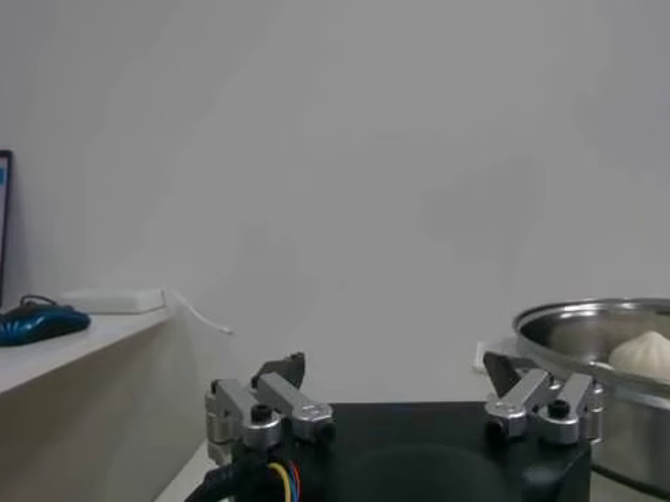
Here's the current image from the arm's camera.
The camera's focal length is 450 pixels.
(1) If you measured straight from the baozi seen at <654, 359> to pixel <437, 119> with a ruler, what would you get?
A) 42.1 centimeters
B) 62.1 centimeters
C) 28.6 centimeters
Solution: A
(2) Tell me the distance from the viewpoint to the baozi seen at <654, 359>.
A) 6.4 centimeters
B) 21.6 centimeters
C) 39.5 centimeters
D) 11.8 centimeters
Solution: C
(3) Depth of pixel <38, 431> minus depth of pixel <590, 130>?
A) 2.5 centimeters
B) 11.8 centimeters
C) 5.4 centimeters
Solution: B
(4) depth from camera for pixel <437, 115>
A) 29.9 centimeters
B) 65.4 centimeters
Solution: B
